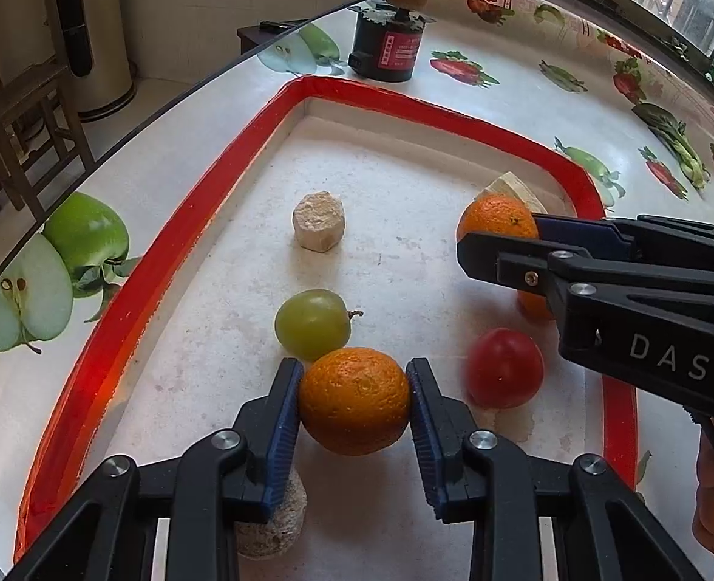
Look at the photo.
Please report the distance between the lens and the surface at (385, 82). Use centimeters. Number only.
28.8
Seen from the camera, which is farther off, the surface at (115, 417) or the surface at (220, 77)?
surface at (220, 77)
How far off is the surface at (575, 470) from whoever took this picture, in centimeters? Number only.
6.6
